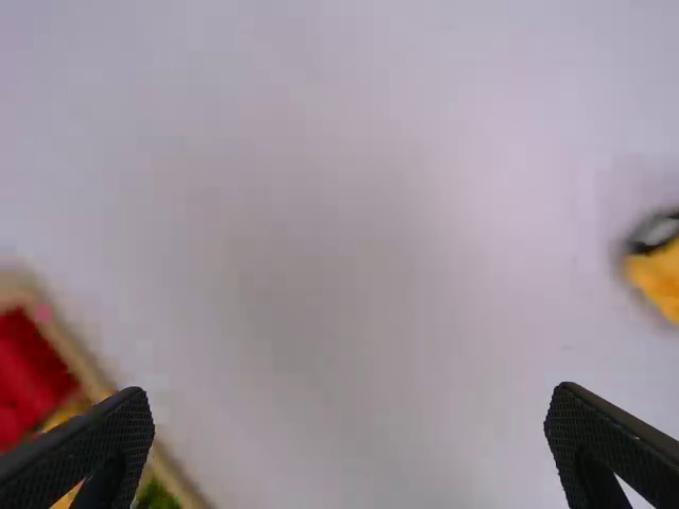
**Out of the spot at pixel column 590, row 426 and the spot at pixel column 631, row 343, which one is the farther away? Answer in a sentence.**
The spot at pixel column 631, row 343 is further.

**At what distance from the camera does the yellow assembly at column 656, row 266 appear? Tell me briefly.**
Roughly 18.3 centimeters from the viewpoint.

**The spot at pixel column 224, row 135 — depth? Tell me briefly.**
22.3 centimeters, roughly.

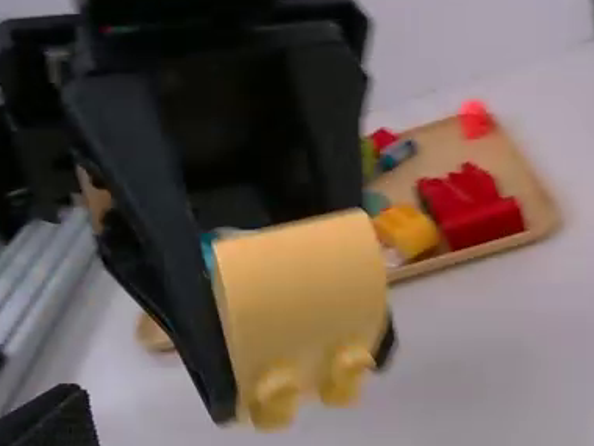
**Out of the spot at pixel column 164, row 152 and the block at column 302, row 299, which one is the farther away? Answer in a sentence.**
The spot at pixel column 164, row 152 is further.

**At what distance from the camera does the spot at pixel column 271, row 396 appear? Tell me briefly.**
Roughly 12.3 centimeters from the viewpoint.

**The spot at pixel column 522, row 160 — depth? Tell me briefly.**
56.6 centimeters, roughly.

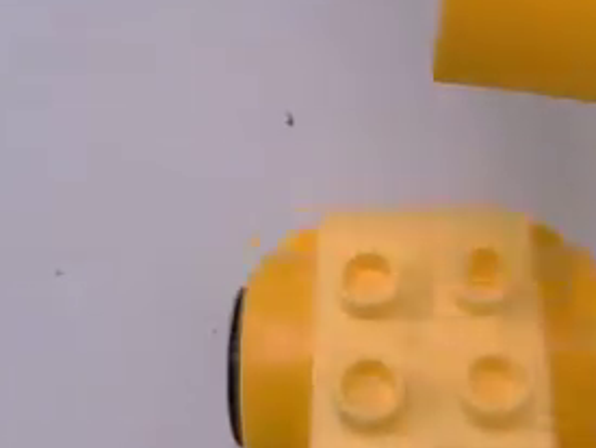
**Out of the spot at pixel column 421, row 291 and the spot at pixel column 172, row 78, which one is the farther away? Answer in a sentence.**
The spot at pixel column 172, row 78 is further.

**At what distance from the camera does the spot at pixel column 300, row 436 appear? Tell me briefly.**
Roughly 12.1 centimeters from the viewpoint.

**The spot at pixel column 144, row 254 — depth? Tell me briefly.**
17.4 centimeters, roughly.

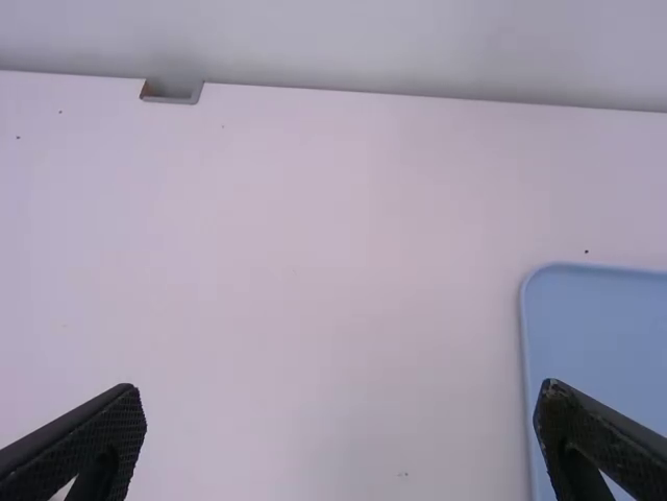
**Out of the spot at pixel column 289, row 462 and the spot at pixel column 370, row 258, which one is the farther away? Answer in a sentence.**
The spot at pixel column 370, row 258 is further.

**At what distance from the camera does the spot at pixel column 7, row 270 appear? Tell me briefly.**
Roughly 35.4 centimeters from the viewpoint.

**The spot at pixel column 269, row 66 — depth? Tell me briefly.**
43.7 centimeters, roughly.

